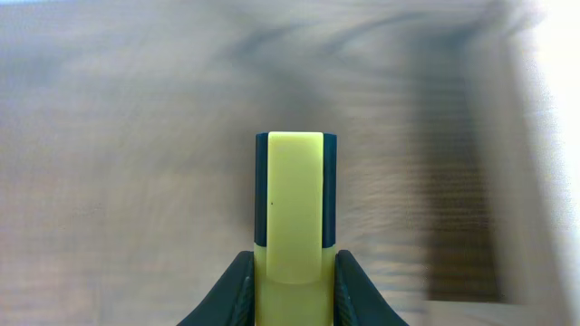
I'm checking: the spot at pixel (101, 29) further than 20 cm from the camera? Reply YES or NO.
YES
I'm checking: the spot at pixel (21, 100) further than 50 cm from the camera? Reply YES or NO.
NO
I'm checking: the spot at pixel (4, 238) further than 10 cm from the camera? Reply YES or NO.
YES
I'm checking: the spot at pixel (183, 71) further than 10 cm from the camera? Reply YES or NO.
YES
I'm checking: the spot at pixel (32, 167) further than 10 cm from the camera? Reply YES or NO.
YES
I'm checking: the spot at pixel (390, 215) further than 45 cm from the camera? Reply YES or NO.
NO
